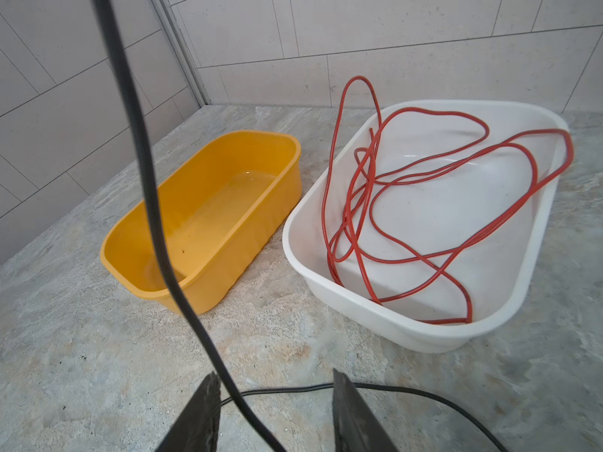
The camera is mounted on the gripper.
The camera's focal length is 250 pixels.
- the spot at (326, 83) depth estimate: 52 cm.
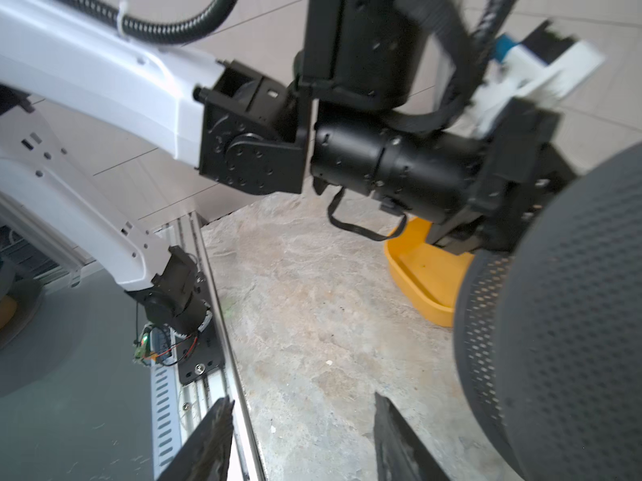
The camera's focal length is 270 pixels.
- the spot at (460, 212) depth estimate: 17 cm.
